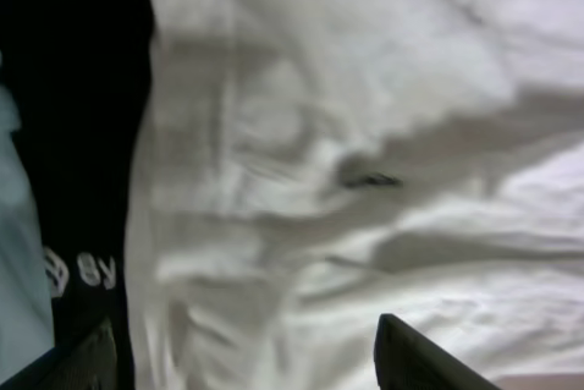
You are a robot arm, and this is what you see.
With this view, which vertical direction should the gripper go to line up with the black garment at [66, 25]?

up

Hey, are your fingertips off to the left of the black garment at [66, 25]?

no

